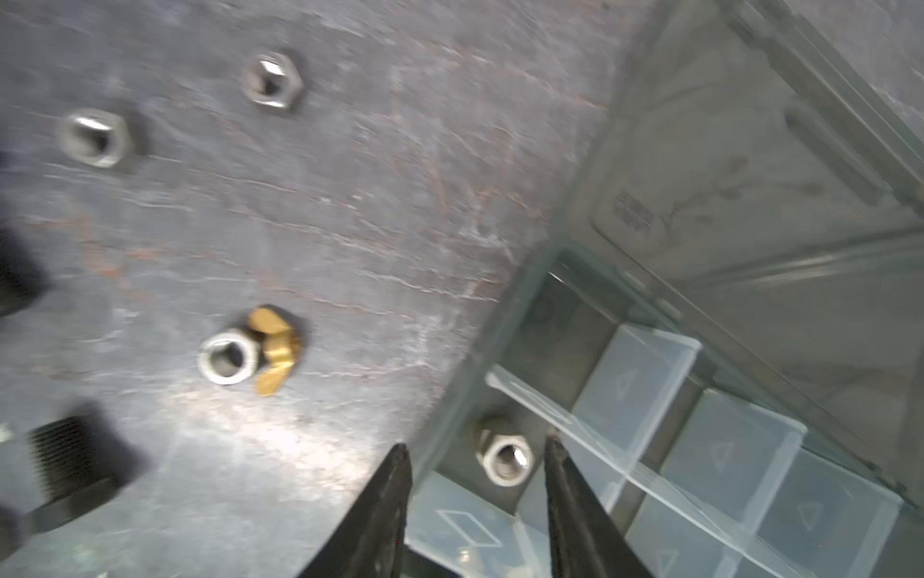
With respect to the fingers, the hex nut at pixel column 229, row 352 is located on the left.
With respect to the fingers, the silver nut at pixel column 94, row 137 is located on the left.
With respect to the fingers, the brass wing nut at pixel column 280, row 344 is located on the left.
Counting only the direction the gripper points, the brass wing nut at pixel column 280, row 344 is ahead of the jaw tips by 7 cm.
The gripper's remaining advance to be level with the silver nut at pixel column 94, row 137 is 10 cm.
